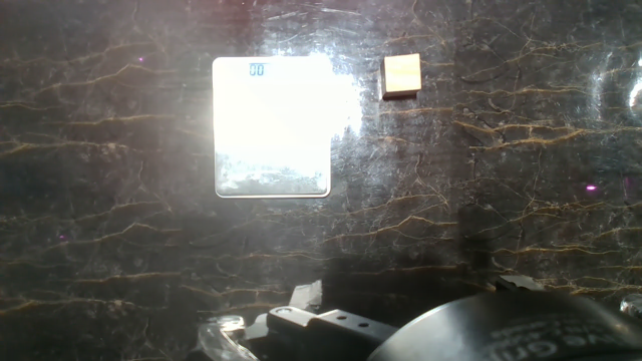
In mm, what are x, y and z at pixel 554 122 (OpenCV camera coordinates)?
(208, -56, 420)

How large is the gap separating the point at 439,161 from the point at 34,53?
389 mm

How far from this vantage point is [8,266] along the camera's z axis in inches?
16.80

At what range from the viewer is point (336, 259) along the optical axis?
422 mm

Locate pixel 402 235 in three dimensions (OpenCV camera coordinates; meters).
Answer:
(0.070, 0.048, 0.422)

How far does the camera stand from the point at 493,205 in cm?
42.1

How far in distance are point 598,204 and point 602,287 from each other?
0.077 meters

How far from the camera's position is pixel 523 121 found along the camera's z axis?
420mm

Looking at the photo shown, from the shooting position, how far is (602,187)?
16.52 inches

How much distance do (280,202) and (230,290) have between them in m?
0.095

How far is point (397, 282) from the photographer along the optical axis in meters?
0.422

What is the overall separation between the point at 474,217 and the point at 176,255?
0.919ft

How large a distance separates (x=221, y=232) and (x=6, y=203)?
20.3cm

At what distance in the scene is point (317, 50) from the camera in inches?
16.52

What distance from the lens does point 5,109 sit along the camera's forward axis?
0.423 metres

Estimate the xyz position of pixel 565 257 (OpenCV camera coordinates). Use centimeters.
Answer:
(21.9, 6.8, 42.0)

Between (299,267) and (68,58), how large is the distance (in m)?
0.288

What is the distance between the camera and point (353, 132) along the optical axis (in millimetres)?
420
